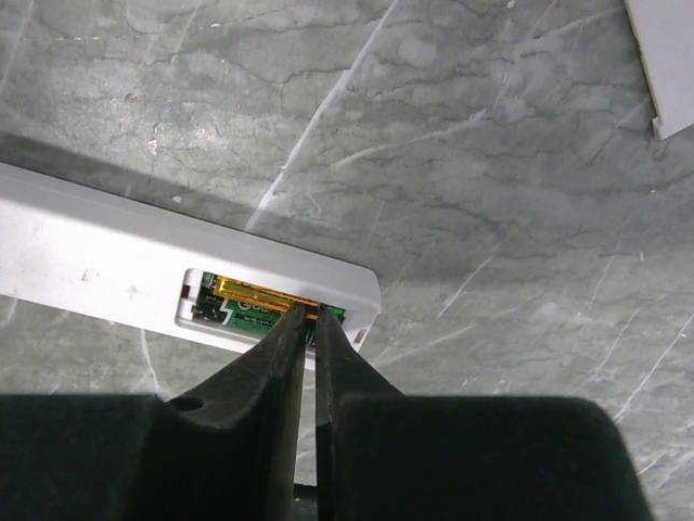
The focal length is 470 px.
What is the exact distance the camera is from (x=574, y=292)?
174mm

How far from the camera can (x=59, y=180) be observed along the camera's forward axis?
13.4 centimetres

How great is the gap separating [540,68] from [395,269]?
7.5 centimetres

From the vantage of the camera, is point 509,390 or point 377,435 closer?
point 377,435

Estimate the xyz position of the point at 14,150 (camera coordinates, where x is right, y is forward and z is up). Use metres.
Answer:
(-0.100, 0.135, 0.033)

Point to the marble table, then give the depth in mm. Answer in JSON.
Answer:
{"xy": [511, 163], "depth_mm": 145}

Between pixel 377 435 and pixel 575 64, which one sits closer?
pixel 377 435

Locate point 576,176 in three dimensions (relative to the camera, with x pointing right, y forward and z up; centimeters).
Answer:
(7.1, 14.8, 2.6)

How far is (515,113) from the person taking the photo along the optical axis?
0.136 m

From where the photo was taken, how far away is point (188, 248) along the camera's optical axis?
0.440 ft

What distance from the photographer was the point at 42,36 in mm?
119

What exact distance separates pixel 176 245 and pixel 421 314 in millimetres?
91

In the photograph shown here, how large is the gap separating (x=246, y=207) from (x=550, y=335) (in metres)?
0.125

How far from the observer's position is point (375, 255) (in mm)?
161

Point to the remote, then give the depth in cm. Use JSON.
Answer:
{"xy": [76, 261], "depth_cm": 13.2}

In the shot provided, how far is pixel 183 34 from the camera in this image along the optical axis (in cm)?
12.1

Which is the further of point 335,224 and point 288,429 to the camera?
point 335,224

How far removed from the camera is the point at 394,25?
0.400ft

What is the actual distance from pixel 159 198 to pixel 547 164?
120 millimetres
